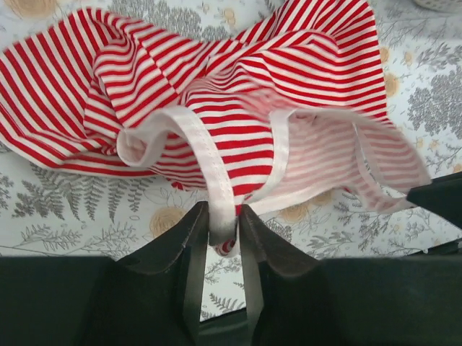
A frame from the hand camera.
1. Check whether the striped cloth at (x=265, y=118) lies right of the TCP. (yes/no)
yes
